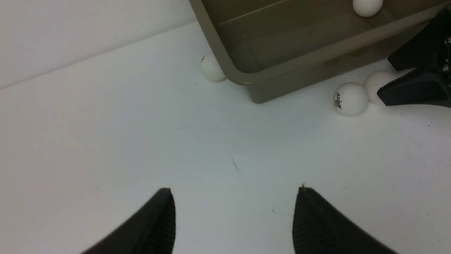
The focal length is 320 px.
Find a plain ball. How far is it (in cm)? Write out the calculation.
Pixel: (381, 78)
Edges: (370, 100), (385, 71)
Apparent size = √((385 - 370)² + (100 - 71)²) = 33 px
Real size ≈ 3.8 cm
Depth = focal length · real size / apparent size = 320 · 3.8 / 33 = 36.8 cm
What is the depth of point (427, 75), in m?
0.292
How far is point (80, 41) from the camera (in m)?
0.477
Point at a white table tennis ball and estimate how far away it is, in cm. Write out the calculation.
Pixel: (351, 94)
Edges: (351, 82), (351, 116)
Apparent size = 116 - 82 = 34 px
Real size ≈ 4.0 cm
Depth = focal length · real size / apparent size = 320 · 4.0 / 34 = 37.6 cm
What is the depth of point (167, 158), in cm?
39.8
